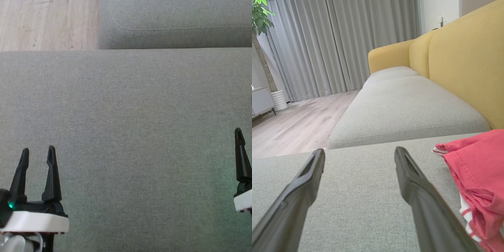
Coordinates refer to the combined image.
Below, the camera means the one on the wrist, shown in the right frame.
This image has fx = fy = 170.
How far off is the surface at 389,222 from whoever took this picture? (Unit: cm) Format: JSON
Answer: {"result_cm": 20.4}
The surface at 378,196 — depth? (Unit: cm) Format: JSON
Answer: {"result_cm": 24.5}
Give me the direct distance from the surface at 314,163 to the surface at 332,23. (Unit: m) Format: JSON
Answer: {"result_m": 3.843}
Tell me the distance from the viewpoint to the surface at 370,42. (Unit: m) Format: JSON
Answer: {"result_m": 3.414}
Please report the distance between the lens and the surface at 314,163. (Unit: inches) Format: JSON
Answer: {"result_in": 3.5}
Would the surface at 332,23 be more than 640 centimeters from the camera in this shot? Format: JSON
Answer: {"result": false}
